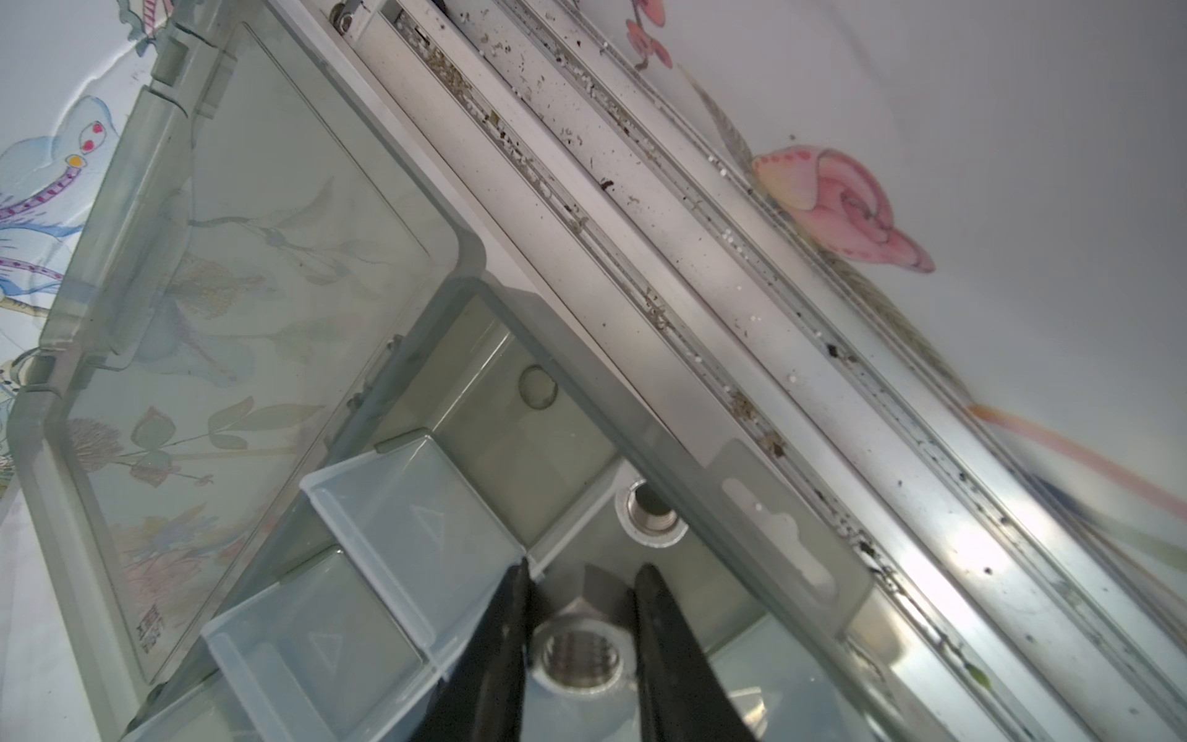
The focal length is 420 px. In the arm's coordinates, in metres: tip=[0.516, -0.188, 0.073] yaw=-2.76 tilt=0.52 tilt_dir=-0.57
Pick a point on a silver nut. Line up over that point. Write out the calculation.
Silver nut: at (583, 604)
Going straight down, the gripper lands at: (574, 589)
Error right in the image ≈ 0.006 m
Error up in the image ≈ 0.007 m (measured parallel to the ground, though from here the point appears below the landing spot)
Image right, in the arm's axes = (cos(yaw), sin(yaw)) = (cos(-2.76), sin(-2.76)) = (-0.928, -0.372)
Image up, in the arm's axes = (-sin(yaw), cos(yaw)) = (0.372, -0.928)
Move = error right · image right + error up · image up = 0.006 · (-0.928, -0.372) + 0.007 · (0.372, -0.928) = (-0.003, -0.009) m
Target = tip + move = (0.516, -0.188) + (-0.003, -0.009) = (0.513, -0.197) m
Distance to move = √((-0.003)² + (-0.009)²) = 0.009 m
Lined up already (within 0.02 m)? 0.009 < 0.02, so yes
